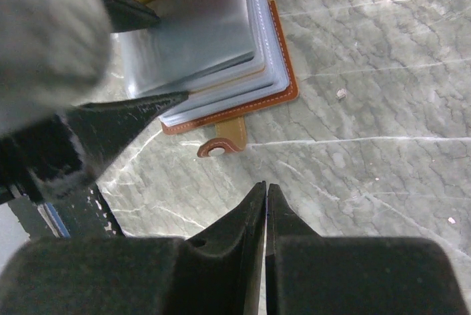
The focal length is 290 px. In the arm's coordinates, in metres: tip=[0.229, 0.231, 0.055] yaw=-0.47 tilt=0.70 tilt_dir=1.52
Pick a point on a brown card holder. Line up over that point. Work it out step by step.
Brown card holder: pixel (227, 142)
Spot straight below the gripper: (291, 165)
Error right in the image: about -0.039 m
Error up in the image: about 0.015 m
Image right, in the arm's axes = (cos(yaw), sin(yaw)) = (cos(-0.47), sin(-0.47)) = (0.892, -0.453)
Image up, in the arm's axes = (-sin(yaw), cos(yaw)) = (0.453, 0.892)
Move = error right * image right + error up * image up = -0.039 * (0.892, -0.453) + 0.015 * (0.453, 0.892) = (-0.028, 0.031) m
New position = tip + move = (0.229, 0.231) + (-0.028, 0.031) = (0.201, 0.262) m
Distance to move = sqrt((-0.028)^2 + 0.031^2) = 0.042 m
Lined up before the move (within 0.02 m)? 0.042 >= 0.02, so no
